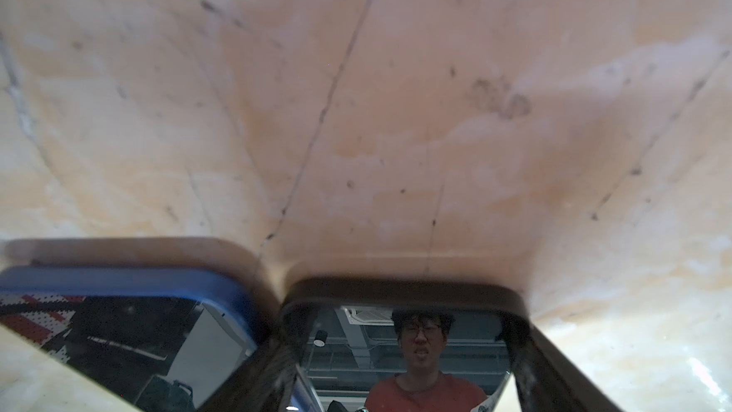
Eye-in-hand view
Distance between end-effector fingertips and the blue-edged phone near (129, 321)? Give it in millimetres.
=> The straight-line distance between the gripper tips and the blue-edged phone near (129, 321) is 81 mm.
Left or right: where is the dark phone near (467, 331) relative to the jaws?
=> Relative to my fingers, the dark phone near (467, 331) is on my right.
